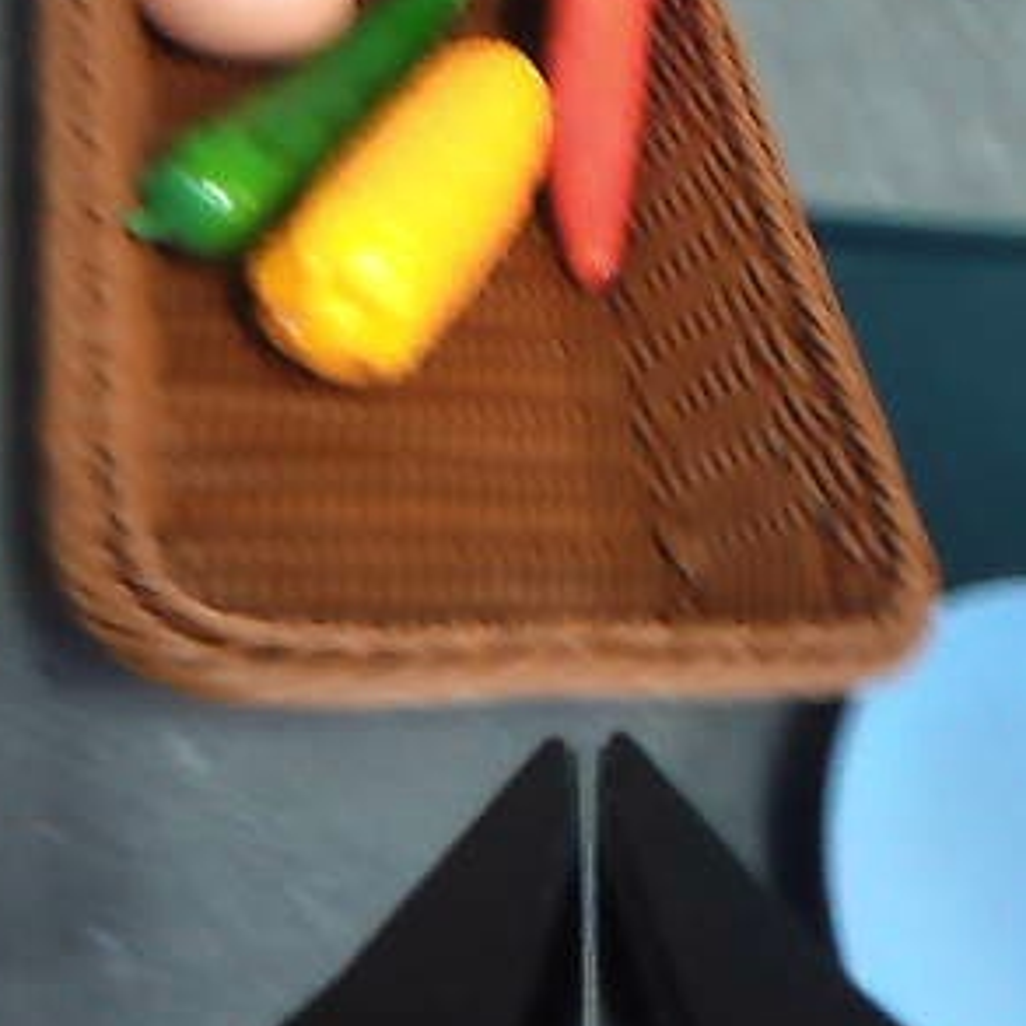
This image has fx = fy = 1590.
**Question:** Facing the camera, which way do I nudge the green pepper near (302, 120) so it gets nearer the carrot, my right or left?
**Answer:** left

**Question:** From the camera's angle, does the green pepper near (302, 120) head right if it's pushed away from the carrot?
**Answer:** no

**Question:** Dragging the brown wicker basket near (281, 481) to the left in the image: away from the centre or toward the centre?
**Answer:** away from the centre

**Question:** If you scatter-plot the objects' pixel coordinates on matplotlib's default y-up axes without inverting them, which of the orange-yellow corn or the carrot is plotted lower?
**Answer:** the carrot

